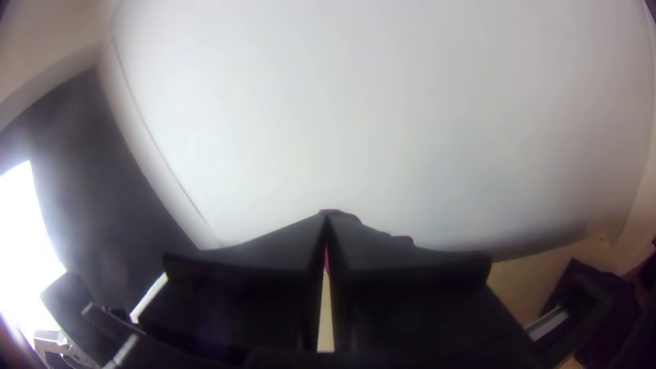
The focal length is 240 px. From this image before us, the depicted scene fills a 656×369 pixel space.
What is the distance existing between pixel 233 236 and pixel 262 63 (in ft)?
2.804

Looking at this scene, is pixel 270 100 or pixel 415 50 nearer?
pixel 415 50

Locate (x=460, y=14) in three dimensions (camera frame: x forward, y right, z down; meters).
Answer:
(0.295, 0.223, -0.241)

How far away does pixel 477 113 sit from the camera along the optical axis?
369mm

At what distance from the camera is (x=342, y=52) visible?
1.375ft

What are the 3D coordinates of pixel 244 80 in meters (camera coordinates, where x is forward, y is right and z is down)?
(0.543, -0.210, -0.190)

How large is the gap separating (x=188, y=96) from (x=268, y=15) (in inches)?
16.58

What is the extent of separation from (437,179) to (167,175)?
1268mm

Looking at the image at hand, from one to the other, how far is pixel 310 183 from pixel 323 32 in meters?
0.380

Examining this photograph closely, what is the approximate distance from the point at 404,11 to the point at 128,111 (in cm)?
141.8

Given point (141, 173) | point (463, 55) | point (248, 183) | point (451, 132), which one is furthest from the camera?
point (141, 173)

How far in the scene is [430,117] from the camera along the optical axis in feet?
1.355

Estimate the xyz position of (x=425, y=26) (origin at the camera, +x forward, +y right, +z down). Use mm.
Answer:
(334, 166, -224)

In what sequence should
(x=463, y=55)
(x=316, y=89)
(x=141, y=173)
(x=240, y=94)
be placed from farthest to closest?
(x=141, y=173) > (x=240, y=94) > (x=316, y=89) > (x=463, y=55)

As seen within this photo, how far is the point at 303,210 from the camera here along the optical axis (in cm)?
69.5

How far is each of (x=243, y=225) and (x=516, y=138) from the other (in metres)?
0.969

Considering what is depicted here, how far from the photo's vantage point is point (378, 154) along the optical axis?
19.66 inches

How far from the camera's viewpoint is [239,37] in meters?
0.485

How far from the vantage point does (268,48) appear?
0.473m

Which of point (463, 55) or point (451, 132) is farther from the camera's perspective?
point (451, 132)

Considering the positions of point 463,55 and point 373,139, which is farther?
point 373,139

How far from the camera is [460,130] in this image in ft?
1.313

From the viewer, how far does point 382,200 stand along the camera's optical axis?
1.827 feet
